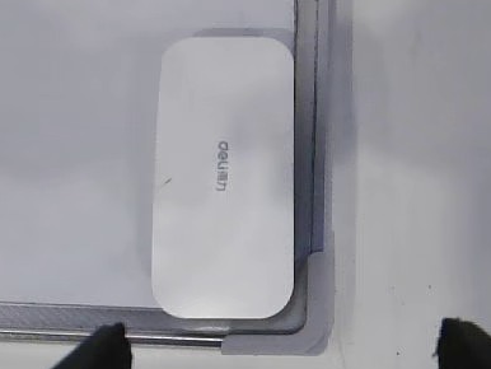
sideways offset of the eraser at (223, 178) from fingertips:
2.2 cm to the left
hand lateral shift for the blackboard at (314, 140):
2.0 cm to the right
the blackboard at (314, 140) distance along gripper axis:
19.4 cm
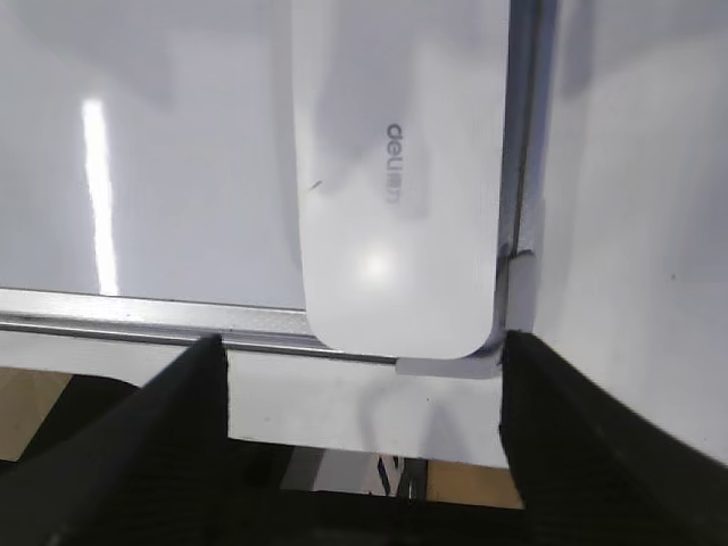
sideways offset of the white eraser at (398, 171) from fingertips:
1.2 cm to the right
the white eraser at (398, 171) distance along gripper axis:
6.0 cm
